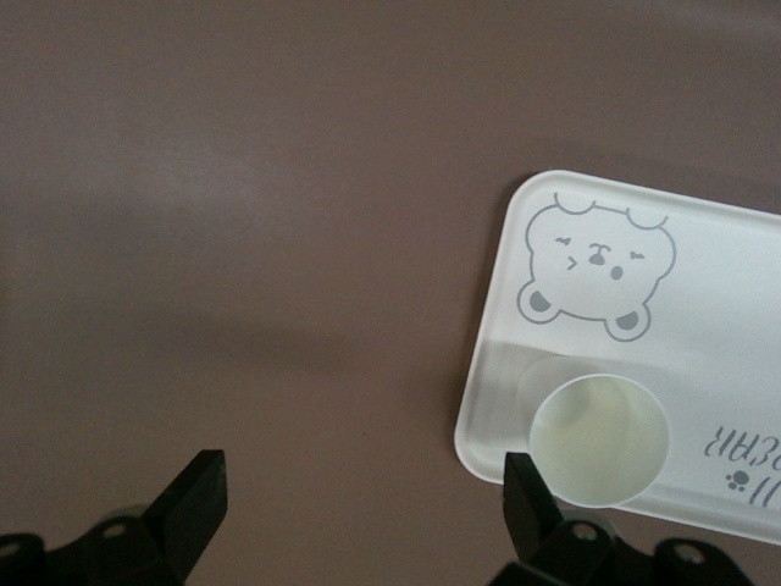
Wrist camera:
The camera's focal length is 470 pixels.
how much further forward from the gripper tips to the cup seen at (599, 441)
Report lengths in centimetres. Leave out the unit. 17.0
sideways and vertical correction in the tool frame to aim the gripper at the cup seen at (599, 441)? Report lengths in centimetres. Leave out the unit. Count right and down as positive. 15.8, 5.6
